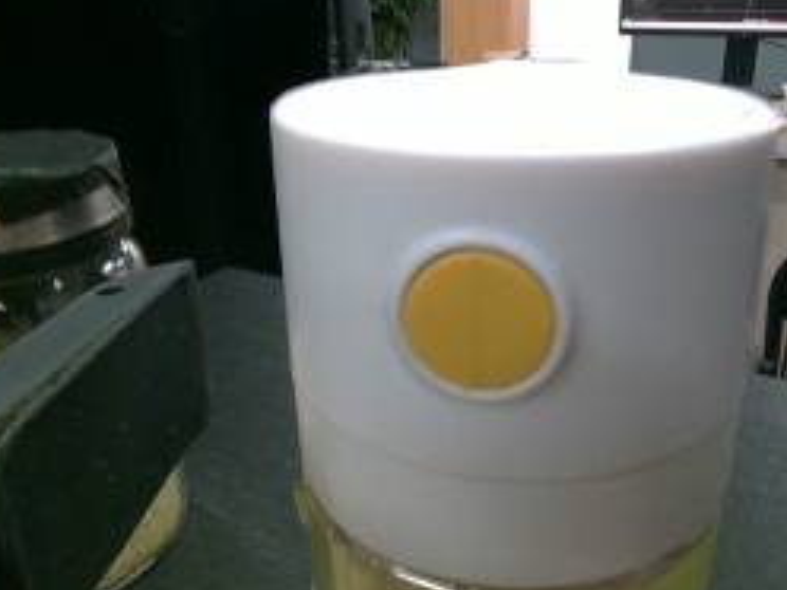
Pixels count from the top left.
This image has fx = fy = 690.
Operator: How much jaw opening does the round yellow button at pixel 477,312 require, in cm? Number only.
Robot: 1.4
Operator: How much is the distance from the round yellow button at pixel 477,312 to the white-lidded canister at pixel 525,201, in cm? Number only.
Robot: 1.1
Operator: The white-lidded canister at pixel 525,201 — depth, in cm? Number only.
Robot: 5.8
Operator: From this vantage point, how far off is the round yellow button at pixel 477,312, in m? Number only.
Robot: 0.062
